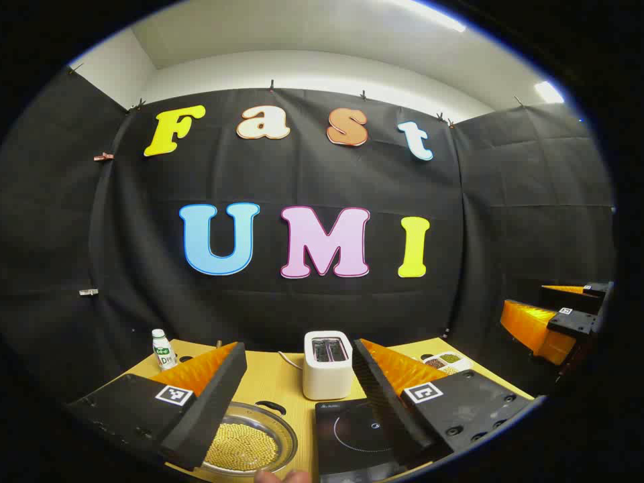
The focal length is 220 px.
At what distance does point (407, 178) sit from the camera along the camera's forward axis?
0.86 m

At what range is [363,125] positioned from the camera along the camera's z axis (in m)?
0.83

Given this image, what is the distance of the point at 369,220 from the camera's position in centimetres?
84.4

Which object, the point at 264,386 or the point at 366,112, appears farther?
the point at 366,112

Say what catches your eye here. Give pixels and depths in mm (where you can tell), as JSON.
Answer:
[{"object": "induction cooktop", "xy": [355, 433]}, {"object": "yellow table", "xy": [278, 383], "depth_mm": 512}, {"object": "white toaster", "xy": [327, 366], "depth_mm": 417}, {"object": "pot", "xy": [249, 443]}]

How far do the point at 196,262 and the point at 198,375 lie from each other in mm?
795

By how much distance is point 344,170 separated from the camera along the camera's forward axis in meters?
0.82

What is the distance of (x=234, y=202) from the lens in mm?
765

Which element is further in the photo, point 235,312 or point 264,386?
point 235,312

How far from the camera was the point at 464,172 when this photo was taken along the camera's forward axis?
0.87 meters

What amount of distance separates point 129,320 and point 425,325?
4.548 ft

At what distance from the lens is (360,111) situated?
32.35 inches

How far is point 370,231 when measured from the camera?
0.85 metres

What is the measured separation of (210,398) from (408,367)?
98 millimetres

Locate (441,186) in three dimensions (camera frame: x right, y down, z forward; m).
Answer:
(0.575, -0.294, 0.890)

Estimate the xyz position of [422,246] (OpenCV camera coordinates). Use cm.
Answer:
(44.7, 2.3, 88.6)

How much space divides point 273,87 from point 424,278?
1.23m

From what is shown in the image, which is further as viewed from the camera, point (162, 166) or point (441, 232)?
point (441, 232)
